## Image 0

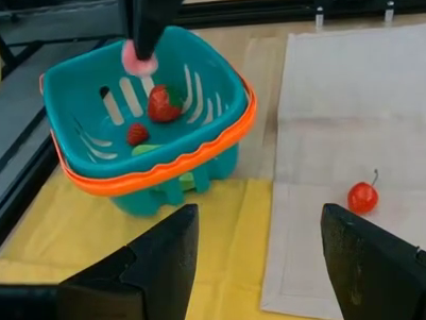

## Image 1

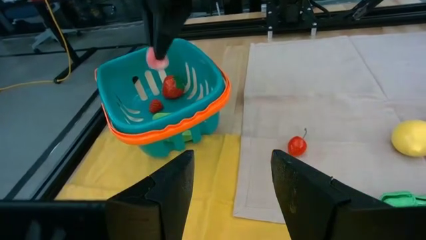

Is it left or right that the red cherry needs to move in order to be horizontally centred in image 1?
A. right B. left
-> B
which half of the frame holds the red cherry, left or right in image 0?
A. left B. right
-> B
